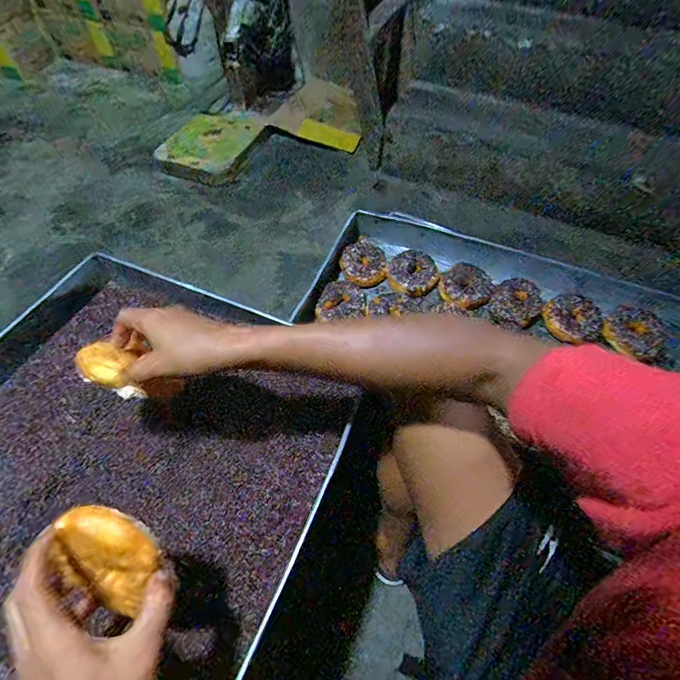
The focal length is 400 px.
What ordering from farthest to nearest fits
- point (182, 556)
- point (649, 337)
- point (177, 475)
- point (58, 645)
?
1. point (649, 337)
2. point (177, 475)
3. point (182, 556)
4. point (58, 645)

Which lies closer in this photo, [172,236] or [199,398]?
[199,398]

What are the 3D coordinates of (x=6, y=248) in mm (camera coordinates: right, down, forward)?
(-1122, -310, 1359)

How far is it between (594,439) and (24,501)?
59.9 centimetres

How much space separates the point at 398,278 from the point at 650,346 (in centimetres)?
47.7

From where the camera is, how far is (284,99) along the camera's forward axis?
159.7 centimetres

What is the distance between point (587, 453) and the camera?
35.0 cm

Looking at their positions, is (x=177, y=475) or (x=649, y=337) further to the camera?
(x=649, y=337)

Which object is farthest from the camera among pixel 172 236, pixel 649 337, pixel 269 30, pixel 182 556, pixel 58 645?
pixel 269 30

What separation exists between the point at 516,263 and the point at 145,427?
693mm

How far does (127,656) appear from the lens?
269 mm

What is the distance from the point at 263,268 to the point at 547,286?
84.3 centimetres

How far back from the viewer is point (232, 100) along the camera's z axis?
1.706m

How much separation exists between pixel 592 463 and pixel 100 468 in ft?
1.734

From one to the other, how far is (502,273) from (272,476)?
1.902 feet

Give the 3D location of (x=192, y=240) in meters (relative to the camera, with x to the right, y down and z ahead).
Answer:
(-0.494, -0.333, 1.347)

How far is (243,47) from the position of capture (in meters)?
1.570

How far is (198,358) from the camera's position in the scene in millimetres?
366

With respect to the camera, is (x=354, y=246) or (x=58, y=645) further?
(x=354, y=246)

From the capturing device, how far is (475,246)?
79.6cm

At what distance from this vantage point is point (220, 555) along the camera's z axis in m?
0.436

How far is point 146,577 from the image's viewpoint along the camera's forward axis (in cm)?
30.2

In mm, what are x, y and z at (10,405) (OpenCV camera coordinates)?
(-435, 86, 532)
